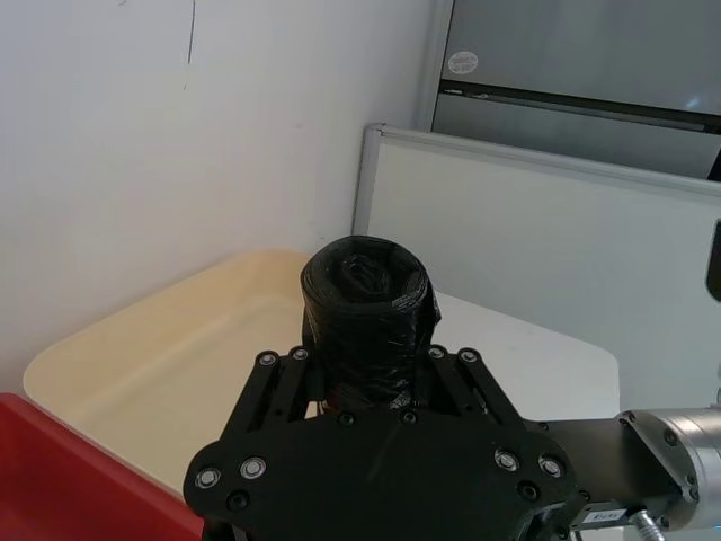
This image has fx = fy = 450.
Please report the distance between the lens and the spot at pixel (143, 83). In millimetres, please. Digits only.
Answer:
401
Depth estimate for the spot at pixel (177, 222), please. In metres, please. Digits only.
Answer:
0.498
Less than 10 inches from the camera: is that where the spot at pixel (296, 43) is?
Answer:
no
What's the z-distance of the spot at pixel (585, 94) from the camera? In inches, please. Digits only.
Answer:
36.0
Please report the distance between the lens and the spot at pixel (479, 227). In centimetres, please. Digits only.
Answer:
80.2
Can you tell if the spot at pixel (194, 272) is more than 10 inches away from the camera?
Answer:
yes
